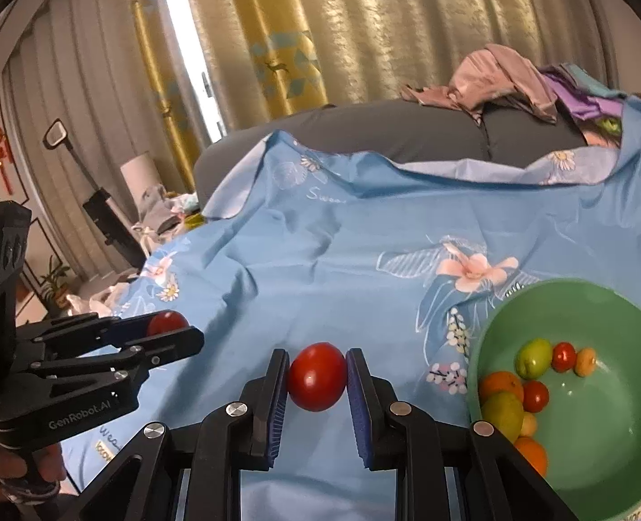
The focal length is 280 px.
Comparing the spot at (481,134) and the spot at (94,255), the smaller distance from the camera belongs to the spot at (481,134).
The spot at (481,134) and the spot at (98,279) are 242 cm apart.
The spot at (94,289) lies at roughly 155 cm from the camera.
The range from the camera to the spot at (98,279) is 166 cm.
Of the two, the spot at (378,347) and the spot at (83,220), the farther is the spot at (83,220).
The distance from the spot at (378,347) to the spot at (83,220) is 206 cm.
